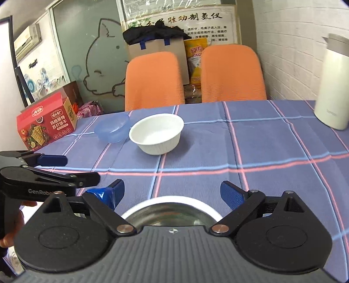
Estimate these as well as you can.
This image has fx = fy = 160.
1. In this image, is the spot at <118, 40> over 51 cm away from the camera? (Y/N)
Y
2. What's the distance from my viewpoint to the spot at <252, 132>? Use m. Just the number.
0.337
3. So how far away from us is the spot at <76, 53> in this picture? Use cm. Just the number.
128.2
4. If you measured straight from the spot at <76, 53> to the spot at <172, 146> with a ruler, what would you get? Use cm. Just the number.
168.0
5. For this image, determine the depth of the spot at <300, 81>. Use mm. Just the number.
563
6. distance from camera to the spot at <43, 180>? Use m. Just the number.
0.119
